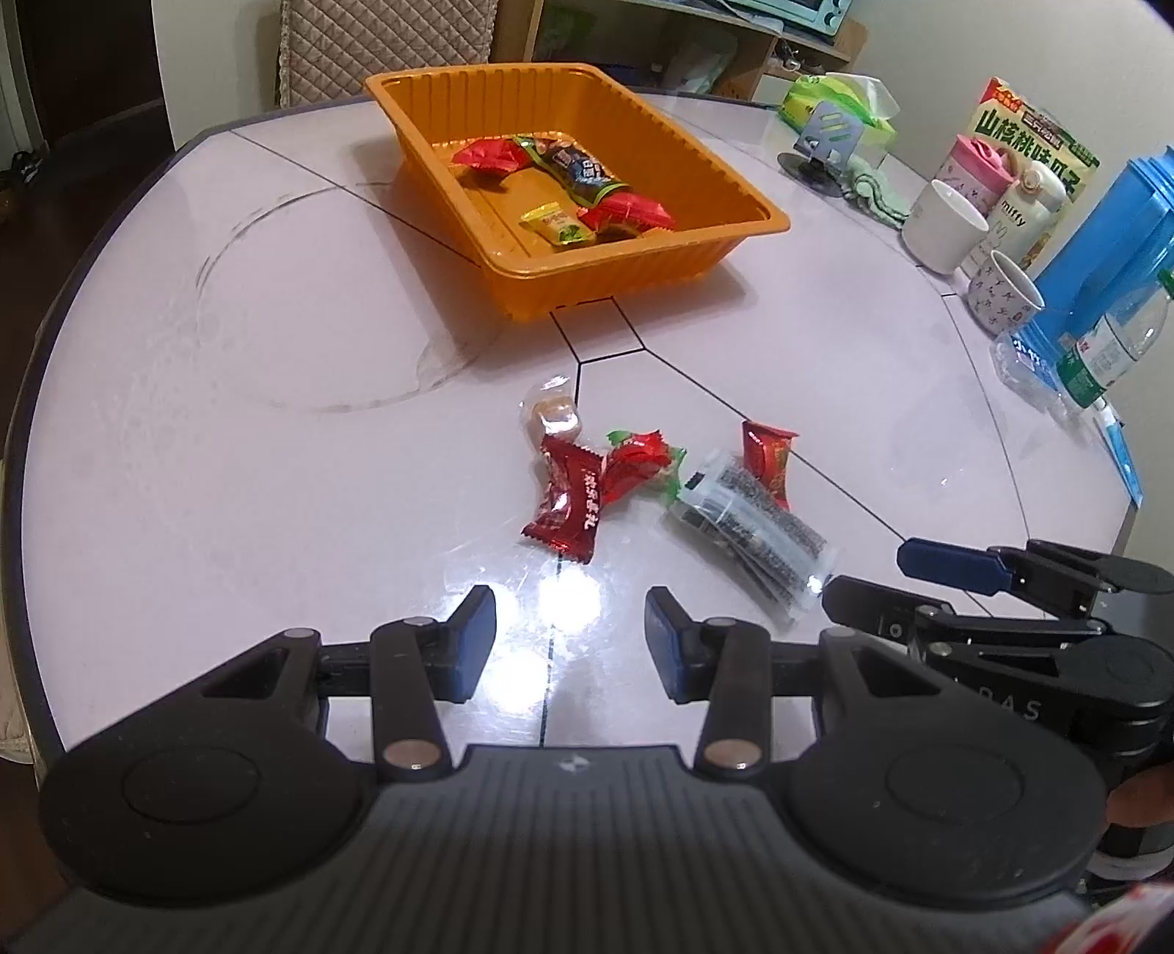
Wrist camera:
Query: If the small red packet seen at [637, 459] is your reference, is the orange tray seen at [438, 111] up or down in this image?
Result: up
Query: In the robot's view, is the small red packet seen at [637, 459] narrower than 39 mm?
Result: yes
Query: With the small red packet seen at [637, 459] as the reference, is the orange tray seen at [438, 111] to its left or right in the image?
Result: left
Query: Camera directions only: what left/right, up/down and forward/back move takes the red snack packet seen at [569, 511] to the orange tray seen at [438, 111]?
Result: 110 mm left; 313 mm up; 132 mm forward
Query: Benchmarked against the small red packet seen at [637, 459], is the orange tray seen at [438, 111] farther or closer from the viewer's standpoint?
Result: farther
